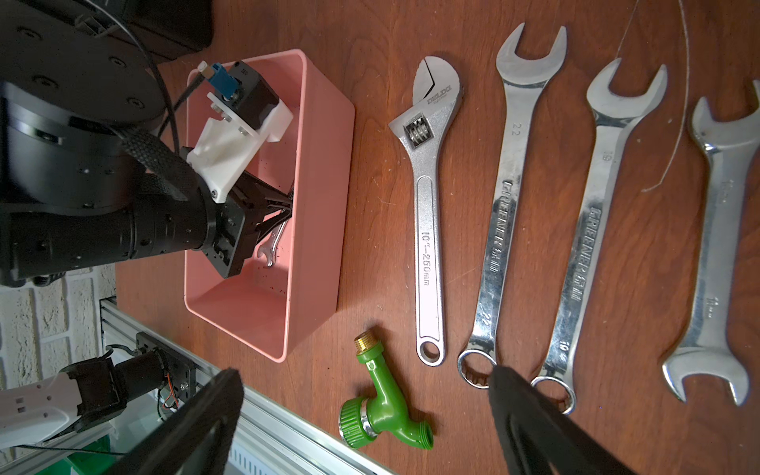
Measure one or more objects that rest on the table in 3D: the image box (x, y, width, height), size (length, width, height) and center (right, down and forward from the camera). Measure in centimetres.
1. green hose nozzle: [339, 331, 94, 119]; [10.5, 7.2, 3.5]; [-0.6, 14.4, 25.7] cm

